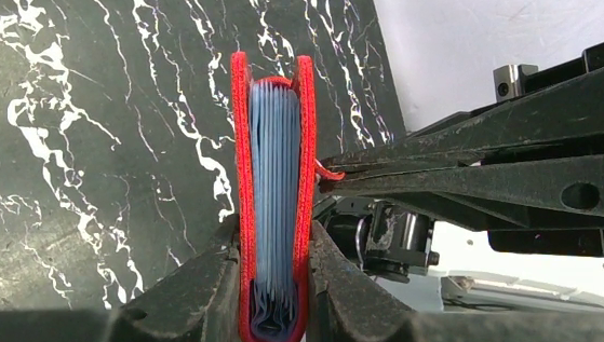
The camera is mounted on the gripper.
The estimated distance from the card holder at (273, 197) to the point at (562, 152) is 0.094 m.
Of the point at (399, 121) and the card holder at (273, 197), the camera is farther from the point at (399, 121).
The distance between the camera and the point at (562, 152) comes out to 0.147 m.
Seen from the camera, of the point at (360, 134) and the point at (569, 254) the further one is the point at (360, 134).
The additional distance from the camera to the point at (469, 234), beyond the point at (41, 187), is 0.125 m.
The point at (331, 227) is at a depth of 0.565 m.
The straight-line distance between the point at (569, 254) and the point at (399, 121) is 0.589 m.
